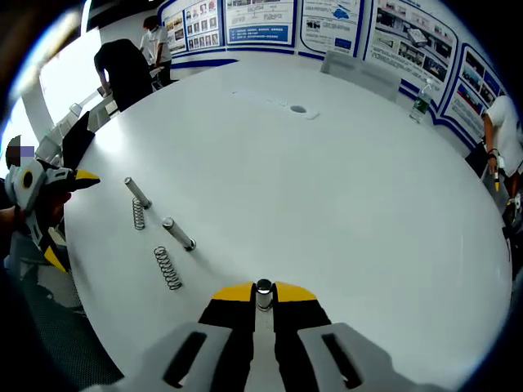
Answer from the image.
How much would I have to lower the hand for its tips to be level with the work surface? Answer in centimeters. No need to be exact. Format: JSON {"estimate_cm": 4}
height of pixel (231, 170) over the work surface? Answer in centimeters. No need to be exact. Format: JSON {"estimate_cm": 0}
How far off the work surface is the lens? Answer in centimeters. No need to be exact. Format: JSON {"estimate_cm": 18}
